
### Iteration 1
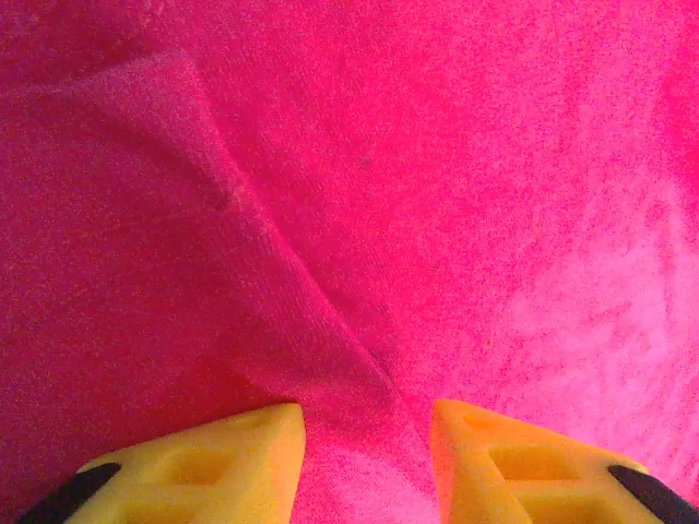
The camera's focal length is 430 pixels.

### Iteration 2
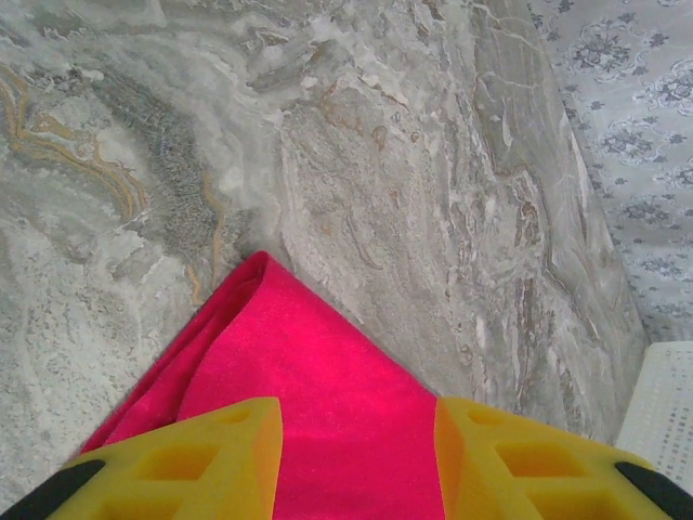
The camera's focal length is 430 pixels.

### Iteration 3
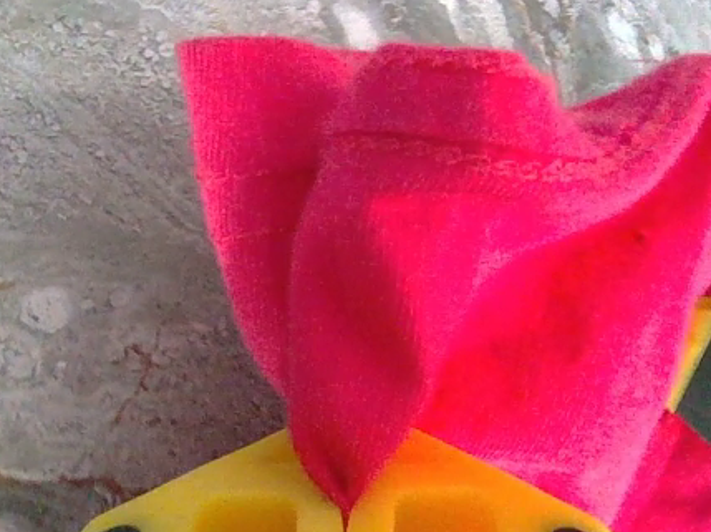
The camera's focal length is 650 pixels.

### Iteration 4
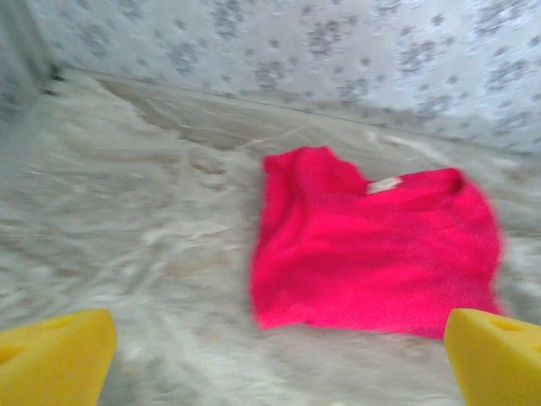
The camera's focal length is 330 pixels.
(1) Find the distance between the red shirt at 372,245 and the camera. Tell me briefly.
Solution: Estimated at 0.307 m.
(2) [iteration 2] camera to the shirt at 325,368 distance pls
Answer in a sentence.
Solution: The shirt at 325,368 sits about 0.258 m away.
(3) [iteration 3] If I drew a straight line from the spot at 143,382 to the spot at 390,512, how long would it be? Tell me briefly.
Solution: 0.104 m or so.
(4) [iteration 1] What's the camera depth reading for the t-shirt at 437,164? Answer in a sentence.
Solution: It's roughly 0.093 m from the lens.
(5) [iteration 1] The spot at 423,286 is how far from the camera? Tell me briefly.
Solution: 0.097 m, roughly.
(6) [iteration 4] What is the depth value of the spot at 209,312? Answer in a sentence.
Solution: The camera is 0.300 m from the spot at 209,312.
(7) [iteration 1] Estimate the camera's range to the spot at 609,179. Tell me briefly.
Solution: 0.118 m, roughly.
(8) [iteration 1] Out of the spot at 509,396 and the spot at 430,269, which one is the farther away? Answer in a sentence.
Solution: The spot at 509,396 is deeper.
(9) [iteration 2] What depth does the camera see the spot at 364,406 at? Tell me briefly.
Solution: Looks like 0.281 m.
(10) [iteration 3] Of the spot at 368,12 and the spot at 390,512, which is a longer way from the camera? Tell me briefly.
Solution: Farther: the spot at 368,12
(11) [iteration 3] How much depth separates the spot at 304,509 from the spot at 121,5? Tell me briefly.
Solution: About 0.070 m.
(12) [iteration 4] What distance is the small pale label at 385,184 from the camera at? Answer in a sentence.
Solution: I'd estimate 0.349 m.
